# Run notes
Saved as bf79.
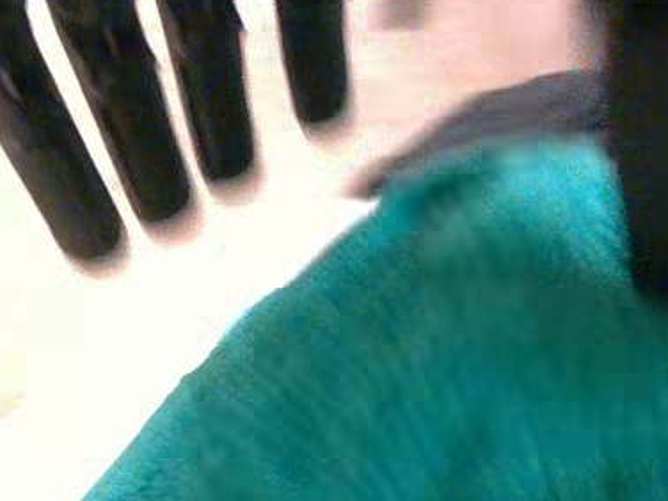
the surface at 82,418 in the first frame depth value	55.5cm.
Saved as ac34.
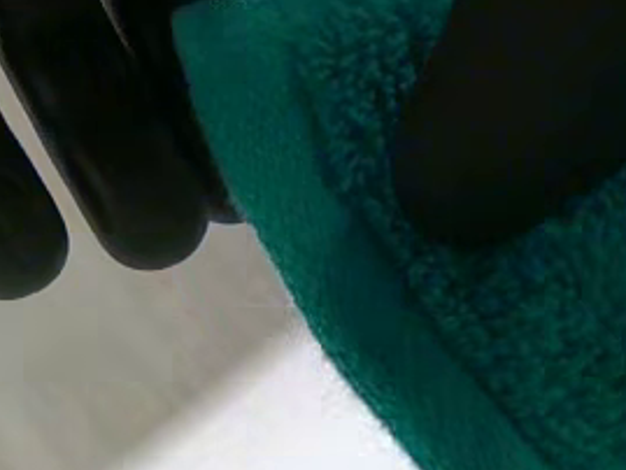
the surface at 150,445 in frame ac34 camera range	60.5cm.
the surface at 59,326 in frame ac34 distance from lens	57.9cm.
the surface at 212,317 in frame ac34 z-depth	60.5cm.
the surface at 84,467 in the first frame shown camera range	45.3cm.
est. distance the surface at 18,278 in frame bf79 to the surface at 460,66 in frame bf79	90.3cm.
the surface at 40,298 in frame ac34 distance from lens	57.3cm.
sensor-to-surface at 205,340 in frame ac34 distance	60.6cm.
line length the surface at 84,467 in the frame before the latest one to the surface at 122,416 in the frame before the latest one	6.7cm.
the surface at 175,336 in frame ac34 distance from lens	60.0cm.
